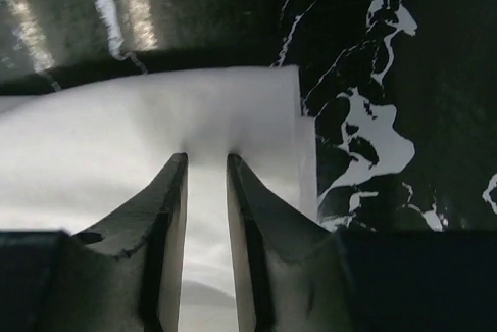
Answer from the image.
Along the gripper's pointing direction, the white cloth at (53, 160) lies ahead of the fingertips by 1 cm.
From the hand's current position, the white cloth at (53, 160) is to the left.
